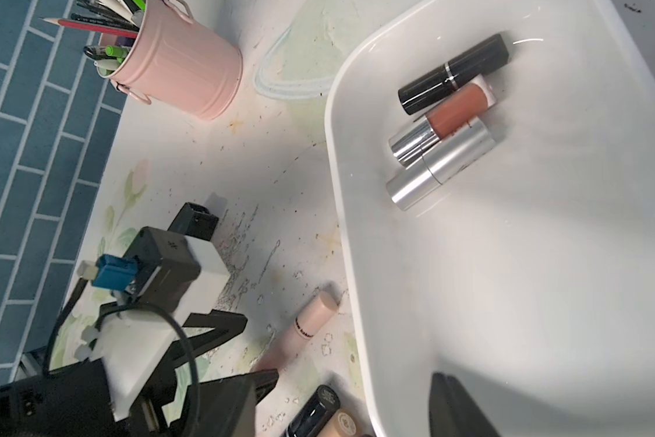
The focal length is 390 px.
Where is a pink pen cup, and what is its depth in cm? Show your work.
Position in the image: (180, 65)
Edges: (136, 38), (239, 84)
Size in the image = sqrt((239 - 136)^2 + (84 - 38)^2) = 113 px
Actual size: about 11.3 cm
Distance = focal length * actual size / size in the image = 390 * 11.3 / 113 = 39.0 cm
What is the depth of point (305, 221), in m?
0.344
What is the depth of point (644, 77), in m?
0.168
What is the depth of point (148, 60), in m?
0.376
